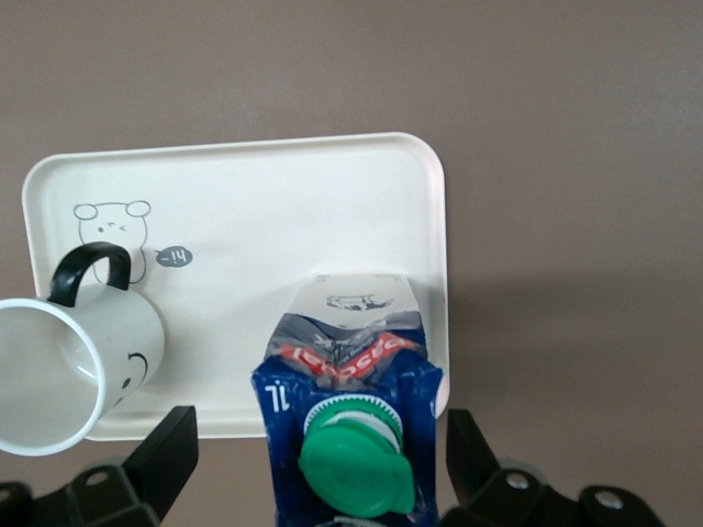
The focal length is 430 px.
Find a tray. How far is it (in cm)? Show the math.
Position in the image: (225, 225)
Endpoints: (230, 144), (249, 436)
Apparent size = sqrt((249 - 230)**2 + (436 - 144)**2) = 293 px
Actual size ~ 22.1 cm
Distance = focal length * actual size / apparent size = 430 * 22.1 / 293 = 32.4 cm
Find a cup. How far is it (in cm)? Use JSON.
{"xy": [74, 357], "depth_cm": 30.3}
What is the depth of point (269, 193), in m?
0.310
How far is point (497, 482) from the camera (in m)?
0.105
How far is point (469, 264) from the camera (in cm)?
31.3
